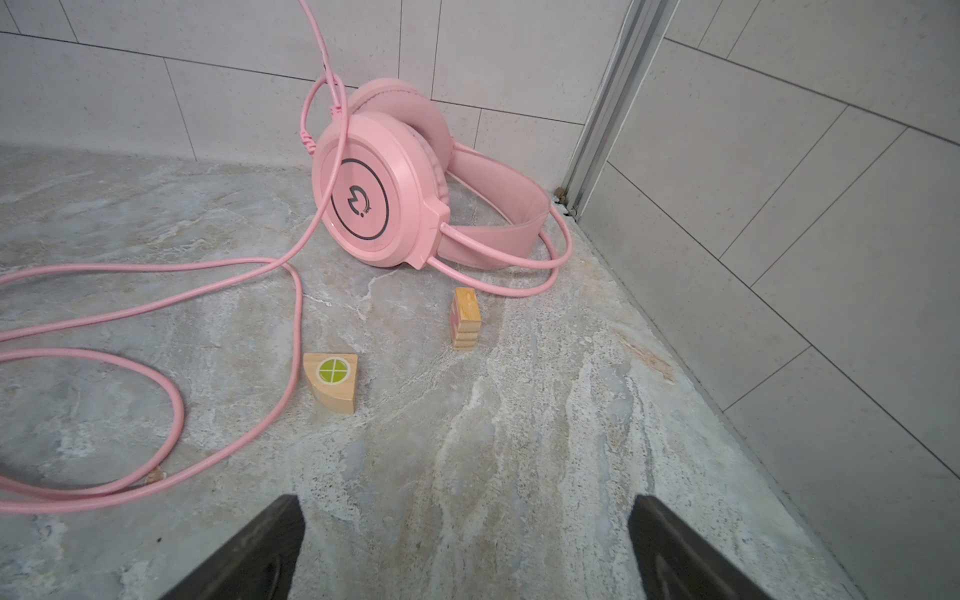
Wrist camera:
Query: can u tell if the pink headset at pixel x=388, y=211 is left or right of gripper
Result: Left.
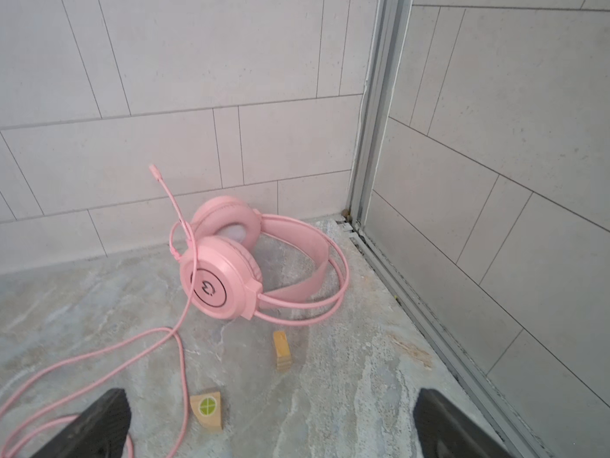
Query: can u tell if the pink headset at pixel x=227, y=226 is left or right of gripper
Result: Left.
